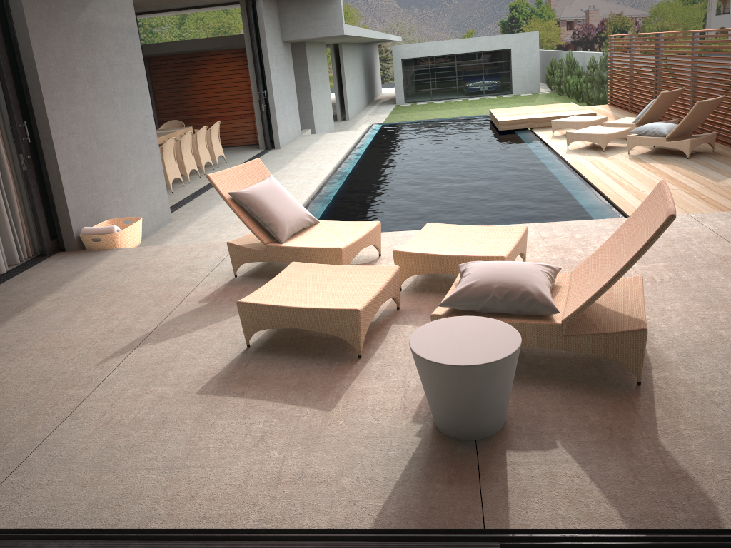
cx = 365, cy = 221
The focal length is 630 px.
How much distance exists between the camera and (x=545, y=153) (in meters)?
10.6

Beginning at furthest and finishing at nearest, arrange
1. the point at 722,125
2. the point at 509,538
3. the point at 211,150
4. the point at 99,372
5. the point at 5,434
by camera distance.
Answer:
the point at 211,150, the point at 722,125, the point at 99,372, the point at 5,434, the point at 509,538

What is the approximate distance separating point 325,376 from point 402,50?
28111 mm

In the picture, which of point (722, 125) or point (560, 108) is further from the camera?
point (560, 108)

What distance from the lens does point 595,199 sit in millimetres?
7418

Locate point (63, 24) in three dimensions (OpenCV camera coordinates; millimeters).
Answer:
(-2968, -1929, 6193)

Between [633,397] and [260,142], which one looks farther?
[260,142]

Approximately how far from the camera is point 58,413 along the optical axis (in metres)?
3.19

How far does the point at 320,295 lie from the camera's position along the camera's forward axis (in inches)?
145

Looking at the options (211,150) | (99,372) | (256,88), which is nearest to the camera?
(99,372)

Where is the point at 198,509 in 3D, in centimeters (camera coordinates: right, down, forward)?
(-63, 110, 239)

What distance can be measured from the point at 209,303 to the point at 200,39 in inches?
476

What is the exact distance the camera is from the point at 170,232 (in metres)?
7.79

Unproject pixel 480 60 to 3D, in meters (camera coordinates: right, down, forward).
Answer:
(5.41, -7.59, 29.78)

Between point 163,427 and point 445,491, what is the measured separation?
1395 mm

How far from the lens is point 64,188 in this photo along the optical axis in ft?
19.8

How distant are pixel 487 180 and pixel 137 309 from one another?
5.75m

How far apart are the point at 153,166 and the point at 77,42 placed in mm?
1911

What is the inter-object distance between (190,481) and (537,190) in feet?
21.1

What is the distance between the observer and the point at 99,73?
680 centimetres

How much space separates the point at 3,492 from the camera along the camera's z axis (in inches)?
103

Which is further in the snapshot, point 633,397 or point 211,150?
point 211,150

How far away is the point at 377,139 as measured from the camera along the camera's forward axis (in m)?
14.2
